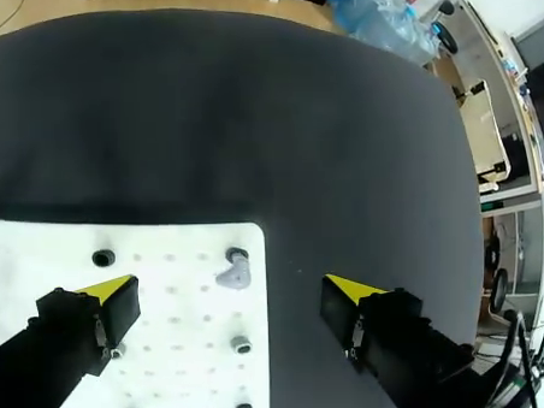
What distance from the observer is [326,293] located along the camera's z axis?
4.09 inches

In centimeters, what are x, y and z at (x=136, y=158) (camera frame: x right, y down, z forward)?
(-8.7, -2.9, 14.6)

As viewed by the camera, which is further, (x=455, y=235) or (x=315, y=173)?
(x=455, y=235)

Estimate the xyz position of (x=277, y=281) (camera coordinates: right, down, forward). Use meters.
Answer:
(0.005, 0.053, 0.170)

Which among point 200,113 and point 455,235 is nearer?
point 200,113

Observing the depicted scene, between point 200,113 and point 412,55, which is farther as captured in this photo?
point 412,55

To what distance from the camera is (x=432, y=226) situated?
0.243 m

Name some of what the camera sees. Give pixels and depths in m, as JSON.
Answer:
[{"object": "pale earbud", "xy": [235, 267], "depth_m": 0.140}]

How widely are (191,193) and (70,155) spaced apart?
0.296ft

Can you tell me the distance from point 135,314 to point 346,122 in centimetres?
21.1

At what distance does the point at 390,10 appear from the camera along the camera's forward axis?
38.94 inches

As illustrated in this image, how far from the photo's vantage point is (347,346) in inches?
3.24

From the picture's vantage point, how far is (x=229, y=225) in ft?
0.505

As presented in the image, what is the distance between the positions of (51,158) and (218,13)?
0.191m

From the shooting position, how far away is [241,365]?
0.473 ft

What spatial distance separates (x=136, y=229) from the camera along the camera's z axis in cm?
13.4

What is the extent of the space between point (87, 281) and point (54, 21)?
0.240 metres

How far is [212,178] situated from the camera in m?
0.163
